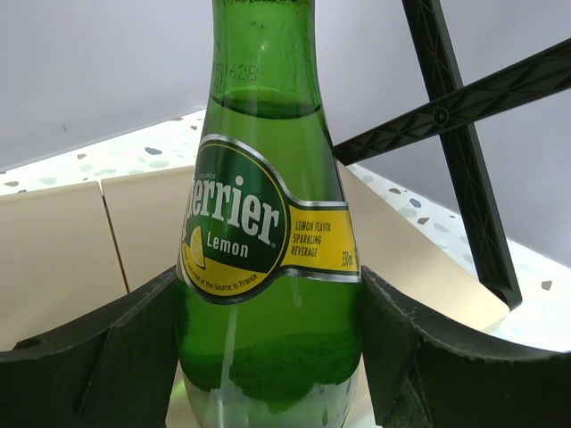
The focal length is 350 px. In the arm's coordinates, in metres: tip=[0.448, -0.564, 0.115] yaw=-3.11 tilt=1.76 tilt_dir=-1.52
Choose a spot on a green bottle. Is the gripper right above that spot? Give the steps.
Green bottle: at (268, 334)
Where the gripper would land: (271, 274)
Gap right in the image ≈ -0.001 m
Gap up in the image ≈ -0.046 m
Image right, in the arm's axes = (cos(yaw), sin(yaw)) = (cos(-3.11), sin(-3.11)) = (-1.000, -0.032)
Image up, in the arm's axes = (-sin(yaw), cos(yaw)) = (0.032, -1.000)
Move = gap right * image right + gap up * image up = -0.001 * (-1.000, -0.032) + (-0.046) * (0.032, -1.000) = (0.000, 0.046) m
New position = tip + move = (0.448, -0.564) + (0.000, 0.046) = (0.448, -0.518) m
Distance to move = sqrt(0.000^2 + 0.046^2) = 0.046 m
Lined up (within 0.02 m)? 0.046 >= 0.02, so no
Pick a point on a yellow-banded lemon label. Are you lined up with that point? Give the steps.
Yellow-banded lemon label: at (251, 235)
Where the gripper would land: (271, 274)
Gap right in the image ≈ -0.009 m
Gap up in the image ≈ -0.033 m (as if seen from straight overhead; perspective puts the point's pixel above the landing spot)
Image right, in the arm's axes = (cos(yaw), sin(yaw)) = (cos(-3.11), sin(-3.11)) = (-1.000, -0.032)
Image up, in the arm's axes = (-sin(yaw), cos(yaw)) = (0.032, -1.000)
Move = gap right * image right + gap up * image up = -0.009 * (-1.000, -0.032) + (-0.033) * (0.032, -1.000) = (0.008, 0.033) m
New position = tip + move = (0.448, -0.564) + (0.008, 0.033) = (0.456, -0.531) m
Distance to move = sqrt(0.008^2 + 0.033^2) = 0.034 m
Lined up (within 0.02 m)? 0.034 >= 0.02, so no
